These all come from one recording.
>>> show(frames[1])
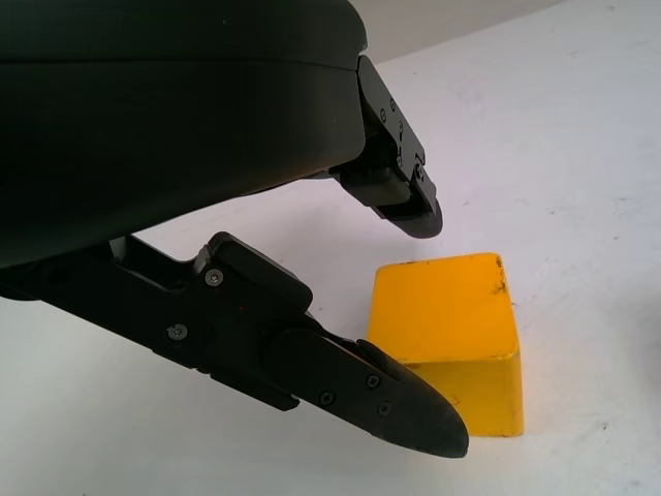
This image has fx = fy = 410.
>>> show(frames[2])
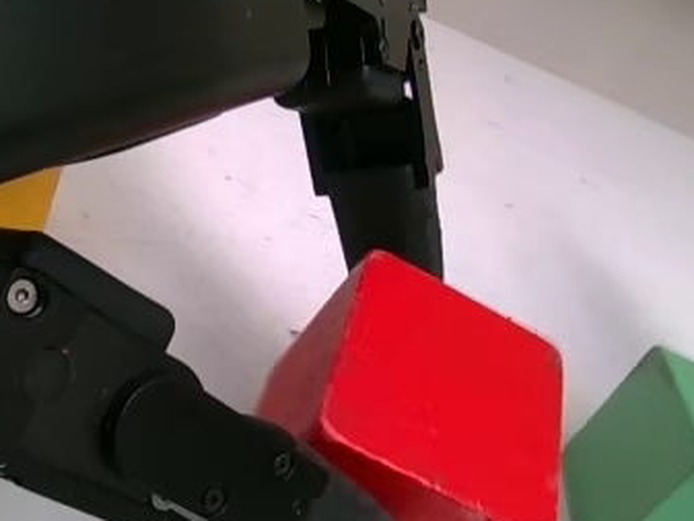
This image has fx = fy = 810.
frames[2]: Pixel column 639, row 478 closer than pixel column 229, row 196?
Yes
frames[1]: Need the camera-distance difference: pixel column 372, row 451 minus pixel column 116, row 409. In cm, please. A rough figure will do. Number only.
-5
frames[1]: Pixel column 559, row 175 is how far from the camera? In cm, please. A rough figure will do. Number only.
22
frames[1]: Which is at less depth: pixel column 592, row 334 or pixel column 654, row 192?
pixel column 592, row 334
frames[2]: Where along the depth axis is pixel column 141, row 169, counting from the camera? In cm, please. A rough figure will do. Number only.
28
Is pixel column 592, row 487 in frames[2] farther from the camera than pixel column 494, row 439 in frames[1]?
Yes
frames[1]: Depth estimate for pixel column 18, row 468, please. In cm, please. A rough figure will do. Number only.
20
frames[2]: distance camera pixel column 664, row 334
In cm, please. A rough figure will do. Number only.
37
